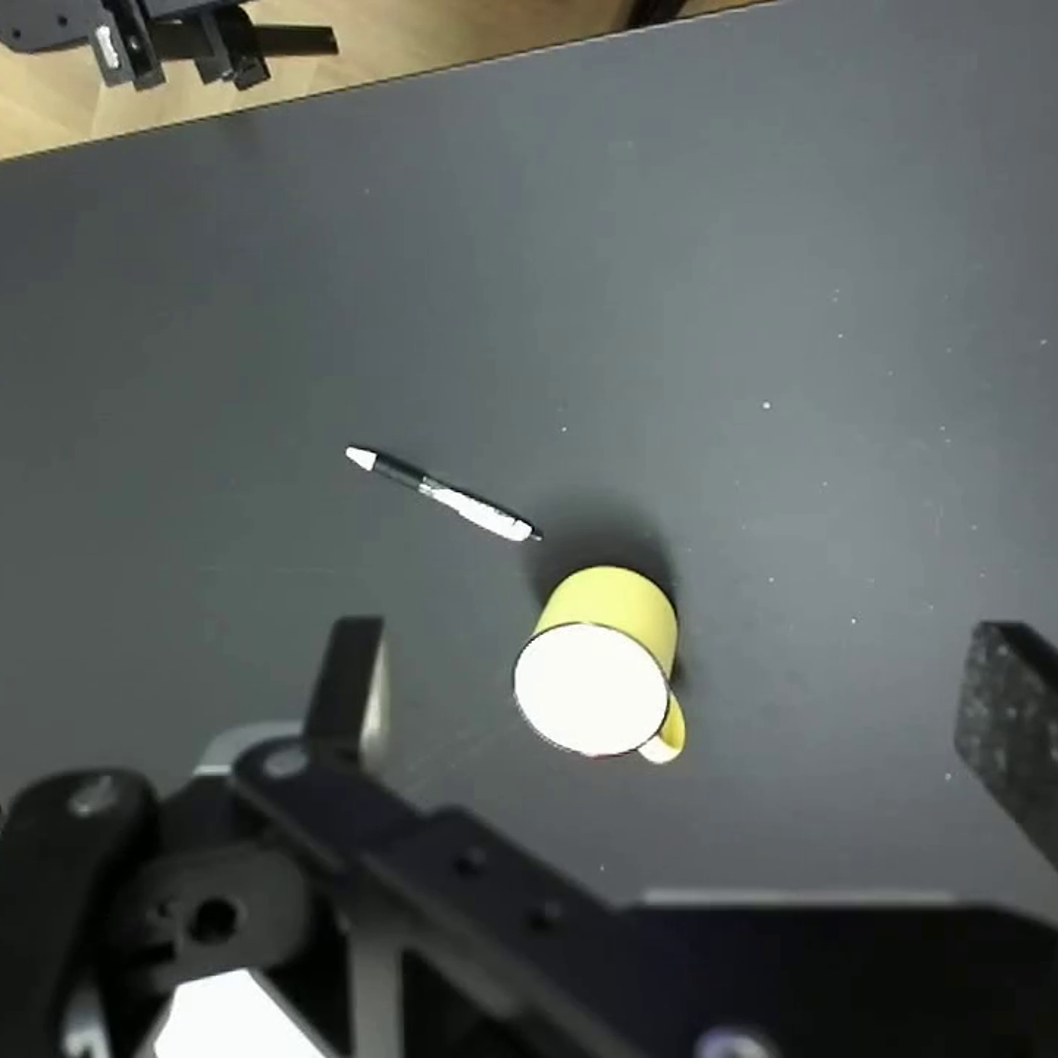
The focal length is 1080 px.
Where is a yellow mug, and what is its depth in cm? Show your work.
Position in the image: (595, 700)
Edges: (590, 568), (601, 756)
Size in pixels = √((601 - 590)² + (756 - 568)²) = 188 px
Actual size ≈ 11.8 cm
Depth = focal length · actual size / size in pixels = 1080 · 11.8 / 188 = 67.8 cm
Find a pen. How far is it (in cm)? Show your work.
Position in the image: (497, 519)
Edges: (347, 447), (535, 538)
Size in pixels = √((535 - 347)² + (538 - 447)²) = 209 px
Actual size ≈ 13.7 cm
Depth = focal length · actual size / size in pixels = 1080 · 13.7 / 209 = 70.8 cm
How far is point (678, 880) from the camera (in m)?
0.813
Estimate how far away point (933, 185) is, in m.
0.558
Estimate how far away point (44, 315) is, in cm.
72.7
